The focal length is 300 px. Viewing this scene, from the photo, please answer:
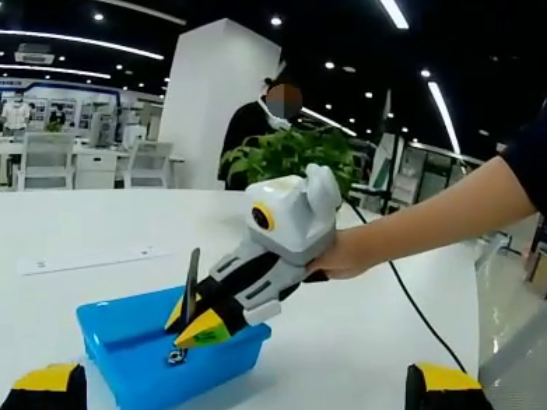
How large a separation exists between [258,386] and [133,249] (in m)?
0.376

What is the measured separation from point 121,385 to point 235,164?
0.679 meters

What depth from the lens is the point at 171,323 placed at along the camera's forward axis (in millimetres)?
237

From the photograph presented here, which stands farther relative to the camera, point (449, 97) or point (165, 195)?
point (449, 97)

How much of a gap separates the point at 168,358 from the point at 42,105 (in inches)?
250.32

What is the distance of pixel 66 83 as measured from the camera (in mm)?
4537

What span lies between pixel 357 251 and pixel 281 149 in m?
0.568

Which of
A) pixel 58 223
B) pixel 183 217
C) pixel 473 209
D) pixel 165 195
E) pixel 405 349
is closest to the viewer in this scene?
pixel 473 209

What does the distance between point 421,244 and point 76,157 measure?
8.677ft

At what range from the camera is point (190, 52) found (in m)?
3.395

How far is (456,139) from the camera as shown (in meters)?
4.941

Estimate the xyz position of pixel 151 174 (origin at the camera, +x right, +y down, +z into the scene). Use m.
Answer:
(-1.221, -0.332, 2.805)

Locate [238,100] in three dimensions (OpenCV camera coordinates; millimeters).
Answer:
(-401, -1284, 3423)

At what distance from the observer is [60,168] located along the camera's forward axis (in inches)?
75.81

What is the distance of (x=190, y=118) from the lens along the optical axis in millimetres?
3267

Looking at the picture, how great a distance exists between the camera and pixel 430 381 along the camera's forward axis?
8.1 cm

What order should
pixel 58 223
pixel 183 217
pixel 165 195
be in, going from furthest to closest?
pixel 165 195
pixel 183 217
pixel 58 223

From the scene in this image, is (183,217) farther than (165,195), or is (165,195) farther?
(165,195)

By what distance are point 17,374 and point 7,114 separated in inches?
220.41

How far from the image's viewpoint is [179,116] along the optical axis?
3390 millimetres

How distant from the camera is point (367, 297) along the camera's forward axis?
0.543 meters

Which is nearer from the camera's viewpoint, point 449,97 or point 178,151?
point 178,151

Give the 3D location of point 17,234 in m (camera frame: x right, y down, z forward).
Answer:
(-0.510, 0.044, 0.425)
